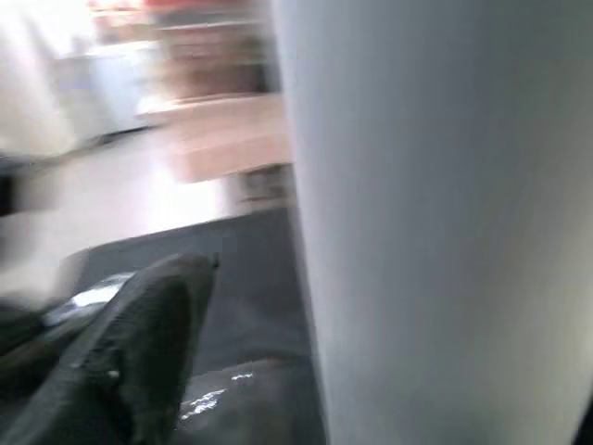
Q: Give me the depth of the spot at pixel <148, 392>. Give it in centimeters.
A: 6.3 centimeters or so.
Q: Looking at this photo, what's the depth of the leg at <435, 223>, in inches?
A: Approximately 1.7 inches.
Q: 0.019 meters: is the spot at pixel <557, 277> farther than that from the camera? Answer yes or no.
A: yes
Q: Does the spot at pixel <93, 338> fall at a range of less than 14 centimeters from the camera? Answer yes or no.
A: yes
